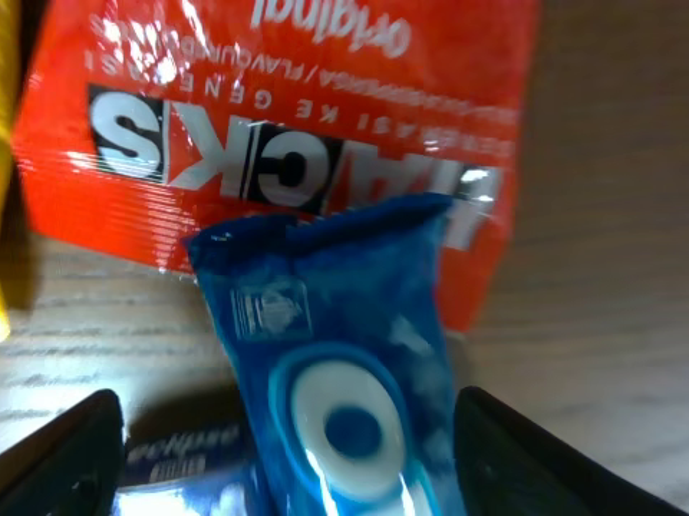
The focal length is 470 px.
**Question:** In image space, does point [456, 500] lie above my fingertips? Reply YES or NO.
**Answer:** NO

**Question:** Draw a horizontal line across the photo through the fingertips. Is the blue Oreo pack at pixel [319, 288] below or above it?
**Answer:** above

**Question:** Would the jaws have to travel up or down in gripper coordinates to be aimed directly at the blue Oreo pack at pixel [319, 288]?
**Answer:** up

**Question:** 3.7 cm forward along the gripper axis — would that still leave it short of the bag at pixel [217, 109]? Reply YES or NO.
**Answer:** NO

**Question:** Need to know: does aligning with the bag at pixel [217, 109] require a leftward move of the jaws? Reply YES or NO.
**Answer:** YES

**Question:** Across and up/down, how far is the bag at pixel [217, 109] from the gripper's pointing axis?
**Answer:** 12 mm to the left, 59 mm up

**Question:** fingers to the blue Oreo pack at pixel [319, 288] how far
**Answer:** 29 mm

